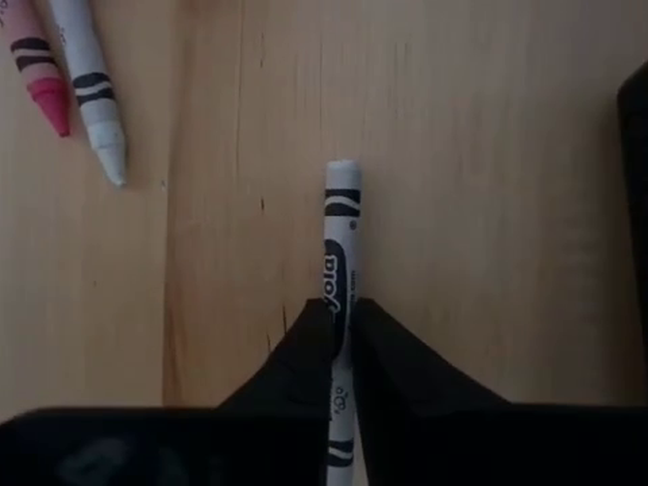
[request] I'd like the distance from the camera to the white crayon @ (340, 234).
[reply] Roughly 10.3 cm.
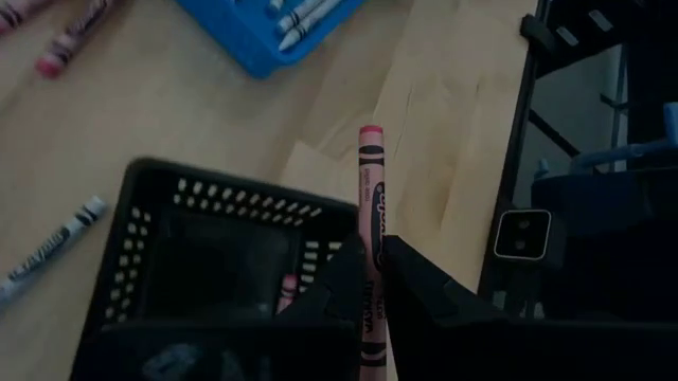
[request] I'd like the distance from the camera to the magenta-red crayon @ (371, 180).
[reply] Roughly 11.3 cm.
